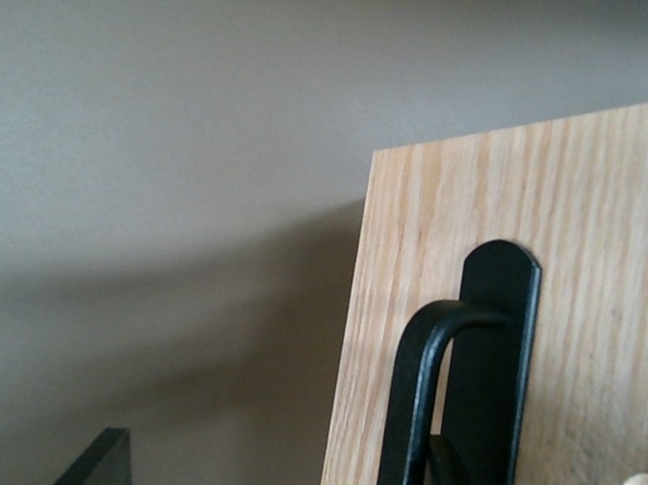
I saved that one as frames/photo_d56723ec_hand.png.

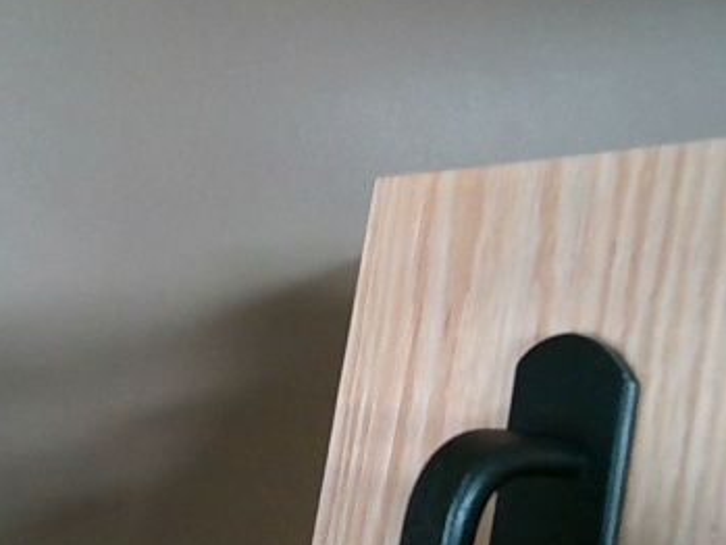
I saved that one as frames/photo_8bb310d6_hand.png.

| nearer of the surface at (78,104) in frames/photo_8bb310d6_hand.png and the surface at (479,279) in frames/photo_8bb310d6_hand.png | surface at (479,279) in frames/photo_8bb310d6_hand.png |
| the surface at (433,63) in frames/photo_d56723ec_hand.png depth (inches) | 18.7 |
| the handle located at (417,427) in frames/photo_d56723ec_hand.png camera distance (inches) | 5.5 |
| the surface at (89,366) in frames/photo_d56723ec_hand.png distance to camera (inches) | 12.8 |
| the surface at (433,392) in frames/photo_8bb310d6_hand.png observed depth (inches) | 7.9 |
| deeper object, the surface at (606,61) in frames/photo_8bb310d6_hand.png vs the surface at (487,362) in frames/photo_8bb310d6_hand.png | surface at (606,61) in frames/photo_8bb310d6_hand.png |
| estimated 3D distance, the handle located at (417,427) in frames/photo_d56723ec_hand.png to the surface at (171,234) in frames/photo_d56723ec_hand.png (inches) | 10.3 |
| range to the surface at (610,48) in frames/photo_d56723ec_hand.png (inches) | 23.6 |
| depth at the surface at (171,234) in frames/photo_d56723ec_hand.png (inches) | 14.0 |
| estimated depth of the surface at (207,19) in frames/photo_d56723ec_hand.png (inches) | 14.3 |
